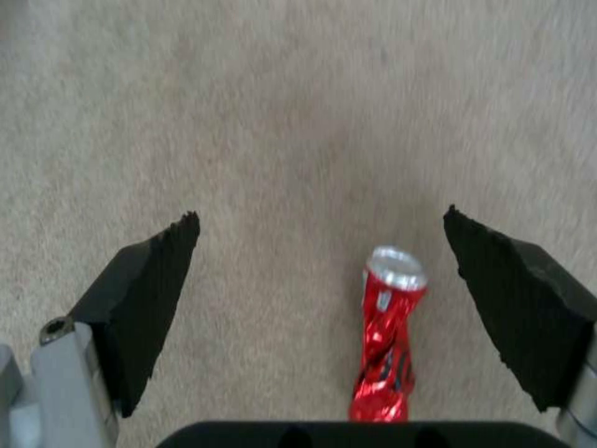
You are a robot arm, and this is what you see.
Looking at this photo, what's the depth of the can located at (x=389, y=336)? Give it in centimeters. Answer: 26.1 centimetres
Looking at this photo, what's the depth of the surface at (x=397, y=125)? Give it in centimeters. Answer: 31.9 centimetres
Looking at this photo, what's the depth of the surface at (x=286, y=261)? Give it in centimeters. Answer: 33.7 centimetres
Looking at this photo, what's the depth of the surface at (x=415, y=247)? Give it in centimeters. Answer: 29.9 centimetres
